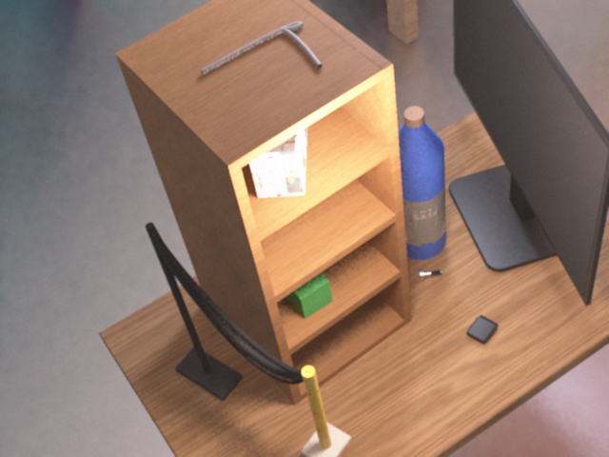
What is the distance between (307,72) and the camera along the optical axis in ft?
3.817

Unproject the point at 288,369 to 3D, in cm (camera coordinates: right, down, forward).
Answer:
(-2.2, 19.4, 131.9)

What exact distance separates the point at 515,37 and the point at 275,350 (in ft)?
1.893

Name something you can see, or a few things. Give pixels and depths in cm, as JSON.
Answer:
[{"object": "bottle", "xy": [422, 186], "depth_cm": 151.2}, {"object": "monitor", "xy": [532, 147], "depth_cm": 147.2}]

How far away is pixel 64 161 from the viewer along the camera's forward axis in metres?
2.904

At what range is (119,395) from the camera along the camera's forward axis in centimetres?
236.7

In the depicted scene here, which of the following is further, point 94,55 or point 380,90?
point 94,55

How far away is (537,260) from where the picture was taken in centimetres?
162.4

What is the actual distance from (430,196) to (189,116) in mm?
526

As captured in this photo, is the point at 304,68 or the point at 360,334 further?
the point at 360,334

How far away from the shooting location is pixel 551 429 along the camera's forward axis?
2.168 meters

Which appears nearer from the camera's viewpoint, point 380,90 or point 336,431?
point 380,90

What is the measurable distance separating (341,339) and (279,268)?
28.5 cm

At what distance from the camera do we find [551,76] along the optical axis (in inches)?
51.60

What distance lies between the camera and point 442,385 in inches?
59.31

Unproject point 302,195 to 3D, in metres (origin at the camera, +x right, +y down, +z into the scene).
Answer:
(-0.003, -0.042, 1.224)

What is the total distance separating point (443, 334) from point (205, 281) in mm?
398

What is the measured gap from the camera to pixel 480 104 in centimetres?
167.9
